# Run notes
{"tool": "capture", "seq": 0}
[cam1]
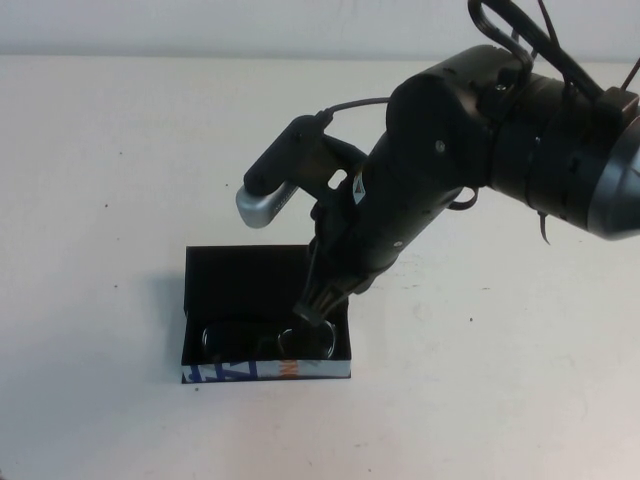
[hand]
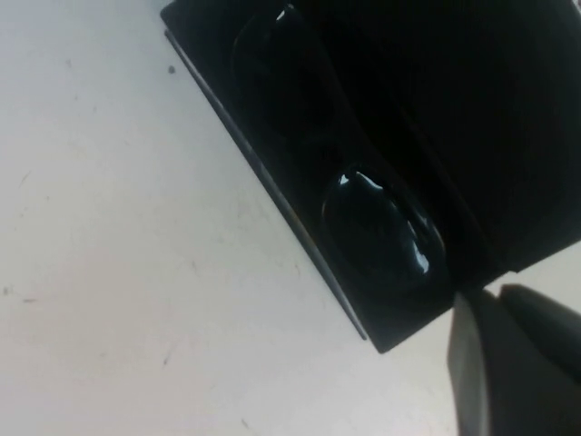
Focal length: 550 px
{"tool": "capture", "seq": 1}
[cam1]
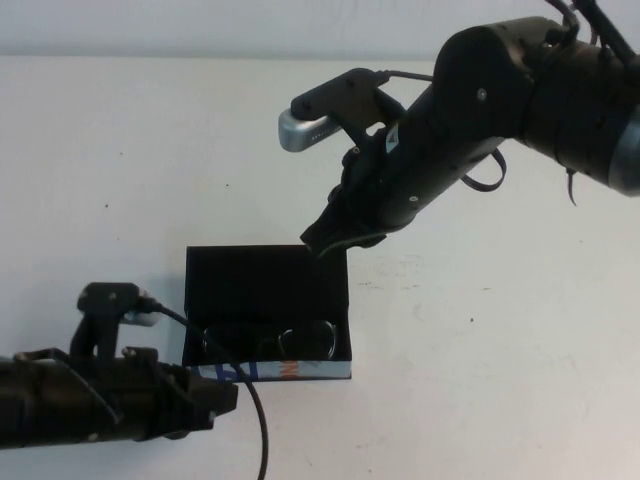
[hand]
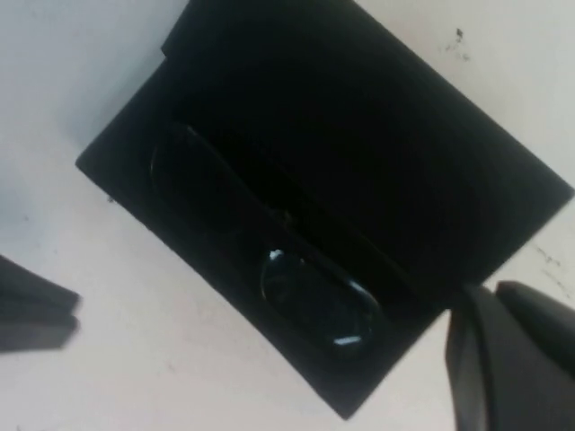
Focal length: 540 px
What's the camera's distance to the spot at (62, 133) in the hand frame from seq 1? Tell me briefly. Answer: Estimated at 30.3 cm.
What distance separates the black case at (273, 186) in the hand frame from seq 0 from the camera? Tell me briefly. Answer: Roughly 24.8 cm from the viewpoint.
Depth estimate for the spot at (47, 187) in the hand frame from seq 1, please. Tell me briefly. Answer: Roughly 29.3 cm.
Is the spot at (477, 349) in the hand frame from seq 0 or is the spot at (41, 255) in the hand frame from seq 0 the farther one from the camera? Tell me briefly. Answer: It's the spot at (41, 255) in the hand frame from seq 0.
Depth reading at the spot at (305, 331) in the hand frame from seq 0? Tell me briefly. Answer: Roughly 25.4 cm.
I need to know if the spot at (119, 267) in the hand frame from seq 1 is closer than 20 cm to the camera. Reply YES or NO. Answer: NO
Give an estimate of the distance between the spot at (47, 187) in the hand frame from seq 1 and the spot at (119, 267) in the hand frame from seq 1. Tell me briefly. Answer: approx 6.1 cm
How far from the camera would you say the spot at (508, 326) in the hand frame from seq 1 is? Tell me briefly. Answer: 9.0 cm.
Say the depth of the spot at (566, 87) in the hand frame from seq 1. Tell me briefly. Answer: Approximately 26.9 cm.
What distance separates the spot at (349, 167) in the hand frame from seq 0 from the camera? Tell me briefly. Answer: Roughly 24.3 cm from the viewpoint.
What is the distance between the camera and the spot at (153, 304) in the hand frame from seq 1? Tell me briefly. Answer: About 27.5 cm from the camera.
